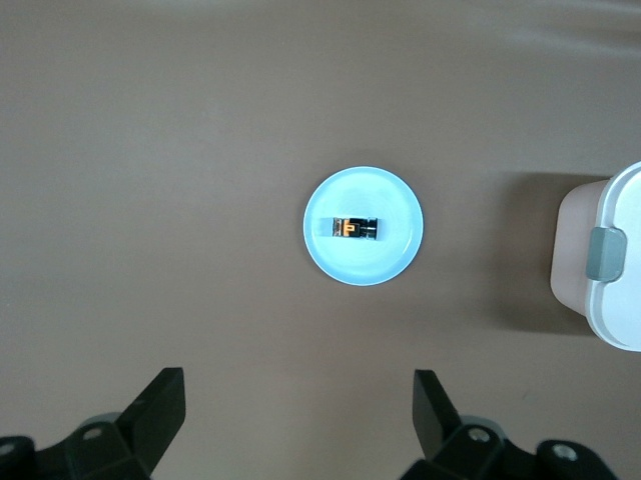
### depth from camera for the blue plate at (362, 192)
about 61.0 centimetres

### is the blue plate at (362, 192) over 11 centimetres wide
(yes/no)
yes

